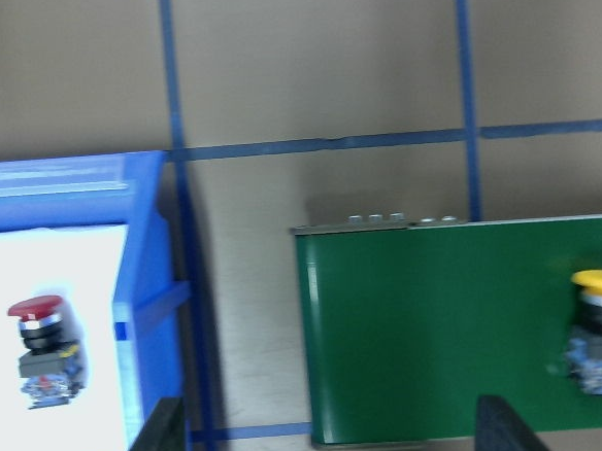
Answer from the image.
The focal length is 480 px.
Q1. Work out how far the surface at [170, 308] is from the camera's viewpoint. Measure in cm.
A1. Depth: 34.2 centimetres.

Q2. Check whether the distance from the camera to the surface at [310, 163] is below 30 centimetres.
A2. No

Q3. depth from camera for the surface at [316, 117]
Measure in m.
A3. 0.391 metres or so.

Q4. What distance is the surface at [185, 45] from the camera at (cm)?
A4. Somewhere near 38.9 centimetres.

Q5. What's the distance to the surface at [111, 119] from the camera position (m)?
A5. The surface at [111, 119] sits about 0.392 metres away.

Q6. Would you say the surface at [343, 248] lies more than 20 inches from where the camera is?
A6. No

